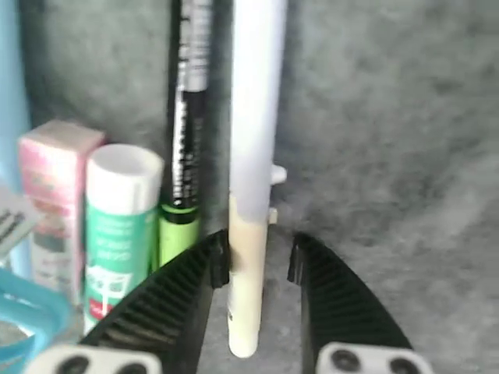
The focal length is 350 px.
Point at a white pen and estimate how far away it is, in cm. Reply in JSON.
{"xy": [253, 117], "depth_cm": 8.8}
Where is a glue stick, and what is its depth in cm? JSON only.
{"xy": [121, 226], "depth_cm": 9.9}
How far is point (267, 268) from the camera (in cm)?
12.7
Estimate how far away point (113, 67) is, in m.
0.096
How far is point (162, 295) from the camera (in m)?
0.094
